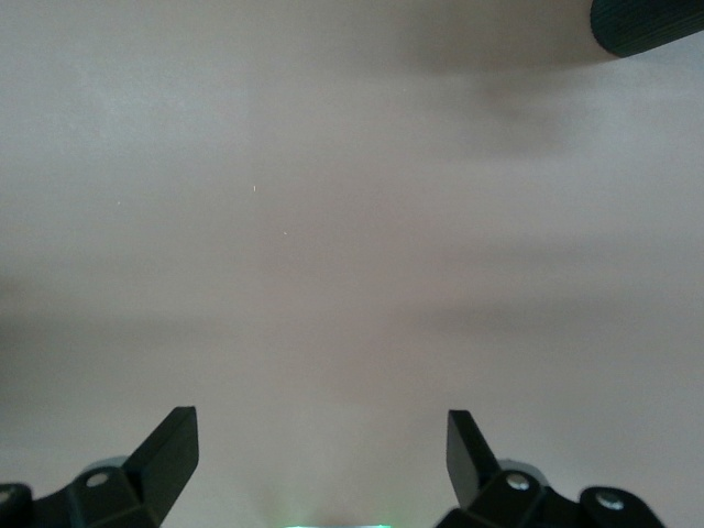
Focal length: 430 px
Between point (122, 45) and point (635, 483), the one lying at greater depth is point (635, 483).
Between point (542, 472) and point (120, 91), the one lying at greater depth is point (542, 472).
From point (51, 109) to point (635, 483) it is 96 cm.
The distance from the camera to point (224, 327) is 58 cm.
